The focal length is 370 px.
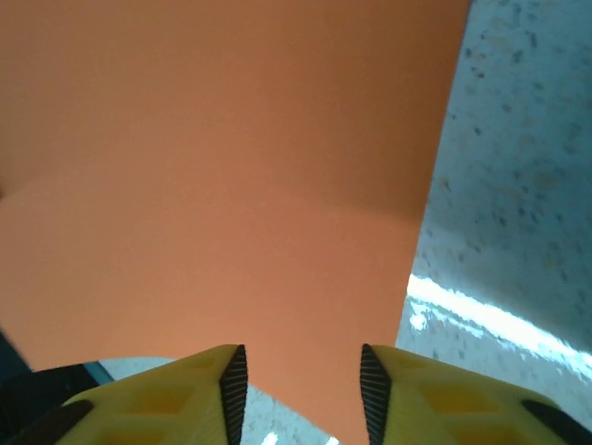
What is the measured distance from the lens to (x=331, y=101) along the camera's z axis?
4.69 inches

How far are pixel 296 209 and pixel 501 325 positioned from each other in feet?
0.255

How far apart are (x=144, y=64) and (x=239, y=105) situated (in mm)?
47

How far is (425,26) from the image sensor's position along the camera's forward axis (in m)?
0.096

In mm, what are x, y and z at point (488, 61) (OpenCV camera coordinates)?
(47, -39, 88)

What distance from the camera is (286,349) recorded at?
170mm

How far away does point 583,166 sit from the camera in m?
0.082

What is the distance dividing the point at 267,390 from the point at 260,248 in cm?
8.0

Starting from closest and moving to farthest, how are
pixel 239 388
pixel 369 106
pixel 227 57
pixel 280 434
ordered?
pixel 239 388
pixel 369 106
pixel 227 57
pixel 280 434

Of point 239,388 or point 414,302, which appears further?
point 414,302

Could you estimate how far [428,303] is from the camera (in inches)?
4.56

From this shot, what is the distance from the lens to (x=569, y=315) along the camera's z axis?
0.297 feet

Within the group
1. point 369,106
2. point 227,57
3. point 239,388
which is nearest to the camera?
point 239,388

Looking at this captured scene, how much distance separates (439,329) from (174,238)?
0.134 metres

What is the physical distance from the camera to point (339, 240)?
0.435ft

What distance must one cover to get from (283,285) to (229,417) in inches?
3.36

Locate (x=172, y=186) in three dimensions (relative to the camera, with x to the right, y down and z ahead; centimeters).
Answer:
(-5.8, -1.7, 17.4)

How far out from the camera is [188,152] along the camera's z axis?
161 millimetres

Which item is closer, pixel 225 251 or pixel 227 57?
pixel 227 57

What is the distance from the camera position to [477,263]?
102 mm

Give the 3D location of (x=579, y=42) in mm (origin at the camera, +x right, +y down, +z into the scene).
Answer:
(60, -38, 77)

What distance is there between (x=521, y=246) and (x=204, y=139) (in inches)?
4.78

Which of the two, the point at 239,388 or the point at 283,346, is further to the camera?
the point at 283,346
